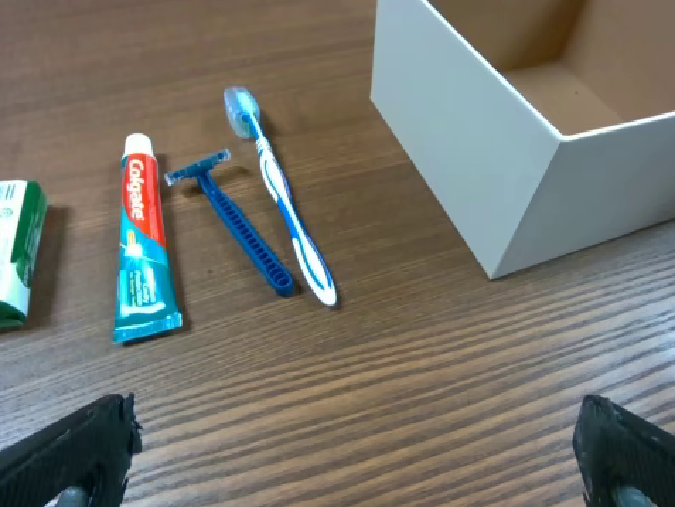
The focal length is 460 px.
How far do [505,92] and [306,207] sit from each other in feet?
0.455

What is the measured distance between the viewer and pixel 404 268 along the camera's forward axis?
264 mm

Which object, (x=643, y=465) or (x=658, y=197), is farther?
(x=658, y=197)

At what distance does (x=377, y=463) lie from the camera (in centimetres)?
20.2

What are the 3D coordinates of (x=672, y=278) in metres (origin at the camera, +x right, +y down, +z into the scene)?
(0.198, 0.015, 0.260)

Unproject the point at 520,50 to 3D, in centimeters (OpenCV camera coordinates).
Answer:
(15.1, -16.7, 36.9)

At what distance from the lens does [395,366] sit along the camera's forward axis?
229 millimetres

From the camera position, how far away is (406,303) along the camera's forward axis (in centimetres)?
25.0

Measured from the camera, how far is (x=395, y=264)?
26.6 cm

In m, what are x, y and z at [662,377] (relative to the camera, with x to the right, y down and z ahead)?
(0.166, 0.063, 0.224)

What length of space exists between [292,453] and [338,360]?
0.160 feet

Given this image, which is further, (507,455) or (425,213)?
(425,213)

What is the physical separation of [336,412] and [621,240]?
8.06 inches

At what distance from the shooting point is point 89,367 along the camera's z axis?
9.04 inches

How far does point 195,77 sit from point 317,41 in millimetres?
112

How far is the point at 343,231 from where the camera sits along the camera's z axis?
28.1 cm

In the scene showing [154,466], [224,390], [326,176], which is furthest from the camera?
[326,176]

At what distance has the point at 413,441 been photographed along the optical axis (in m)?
0.208

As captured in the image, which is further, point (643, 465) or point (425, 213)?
point (425, 213)

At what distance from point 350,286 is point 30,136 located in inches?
10.17

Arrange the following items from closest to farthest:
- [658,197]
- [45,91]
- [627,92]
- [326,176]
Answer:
[658,197]
[326,176]
[627,92]
[45,91]

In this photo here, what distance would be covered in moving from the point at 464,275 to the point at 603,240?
0.092m

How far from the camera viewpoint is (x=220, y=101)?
0.358 meters
